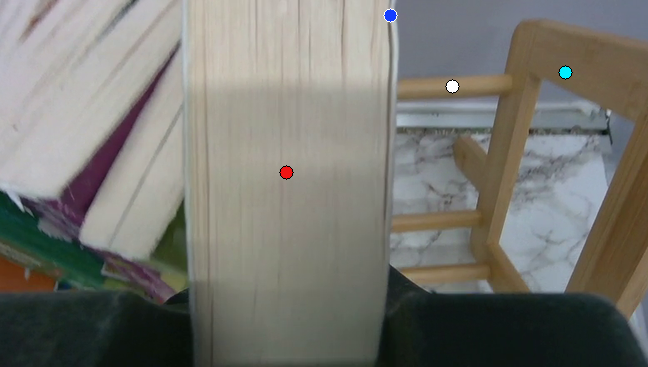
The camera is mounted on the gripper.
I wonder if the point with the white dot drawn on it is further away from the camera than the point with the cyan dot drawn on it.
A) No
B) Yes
B
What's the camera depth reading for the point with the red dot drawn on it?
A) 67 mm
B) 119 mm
A
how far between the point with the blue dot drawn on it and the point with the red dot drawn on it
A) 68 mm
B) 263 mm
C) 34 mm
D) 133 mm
C
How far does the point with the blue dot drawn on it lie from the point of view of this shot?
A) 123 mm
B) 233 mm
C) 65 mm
C
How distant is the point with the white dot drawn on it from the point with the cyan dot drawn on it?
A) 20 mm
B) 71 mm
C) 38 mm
B
